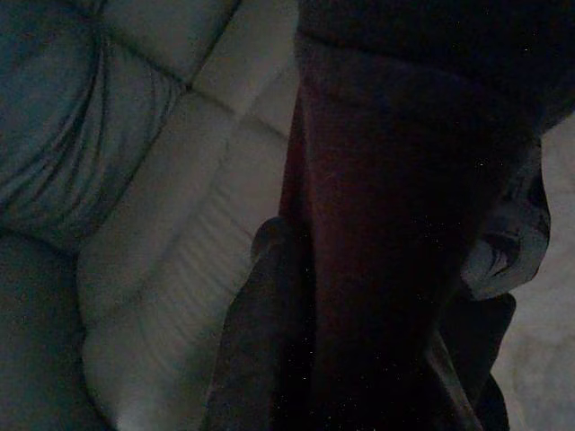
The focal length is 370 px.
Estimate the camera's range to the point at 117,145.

30 inches.

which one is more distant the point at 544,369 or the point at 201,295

The point at 544,369.

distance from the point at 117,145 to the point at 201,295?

17 inches.

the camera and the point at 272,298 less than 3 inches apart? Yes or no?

Yes.

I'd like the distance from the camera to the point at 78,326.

28 inches.

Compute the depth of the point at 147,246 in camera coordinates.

26 inches.

